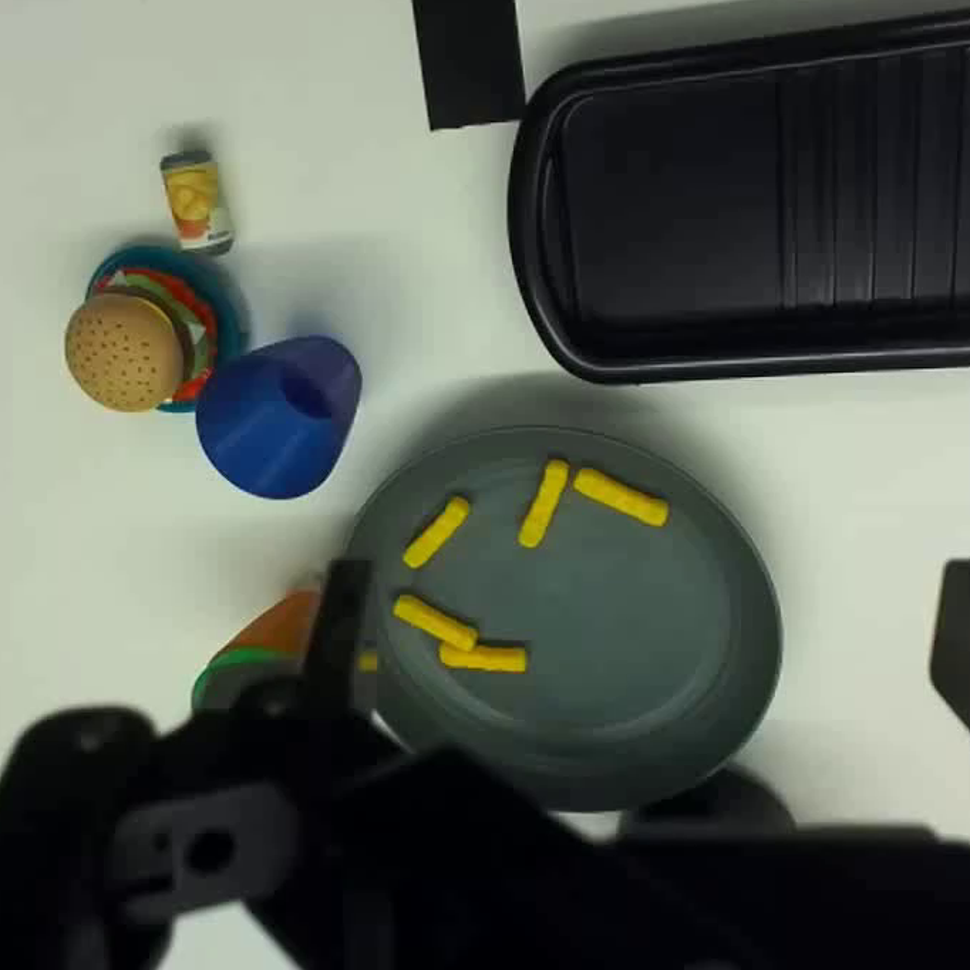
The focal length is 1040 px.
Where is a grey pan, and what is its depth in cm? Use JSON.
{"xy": [616, 615], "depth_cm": 60.0}
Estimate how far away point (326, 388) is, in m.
0.530
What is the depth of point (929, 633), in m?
0.568
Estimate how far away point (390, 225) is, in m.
0.550
